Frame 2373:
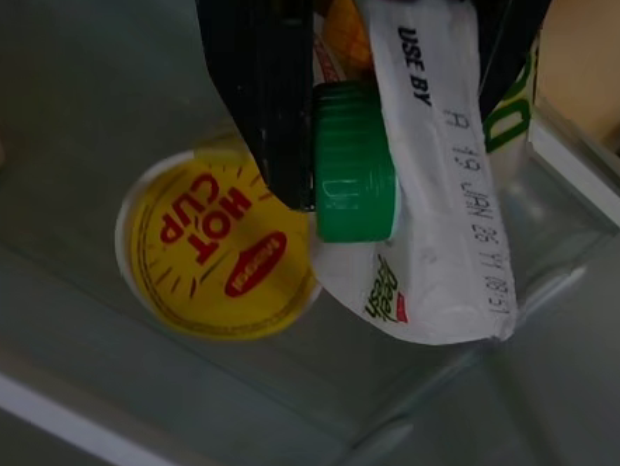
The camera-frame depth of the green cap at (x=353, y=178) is 8.1 cm.
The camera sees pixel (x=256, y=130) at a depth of 8.1 cm.
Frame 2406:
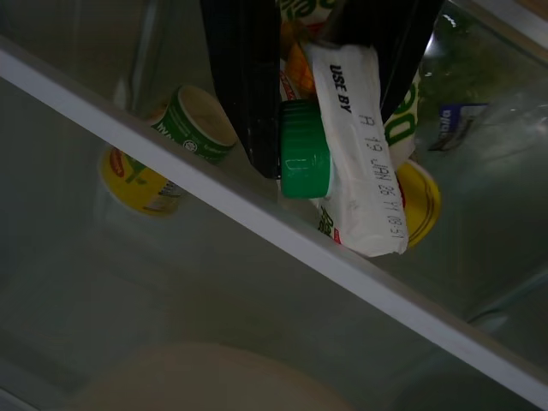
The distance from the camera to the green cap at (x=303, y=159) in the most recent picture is 8.3 cm.
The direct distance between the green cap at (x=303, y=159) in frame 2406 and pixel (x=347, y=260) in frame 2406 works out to 4.2 cm.
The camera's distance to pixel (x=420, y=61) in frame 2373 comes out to 6.8 cm.
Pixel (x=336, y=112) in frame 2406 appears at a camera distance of 7.2 cm.
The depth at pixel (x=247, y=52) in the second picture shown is 6.7 cm.
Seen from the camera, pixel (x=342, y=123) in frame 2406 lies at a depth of 7.3 cm.
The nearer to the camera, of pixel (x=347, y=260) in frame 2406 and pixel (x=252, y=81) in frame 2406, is pixel (x=252, y=81) in frame 2406.
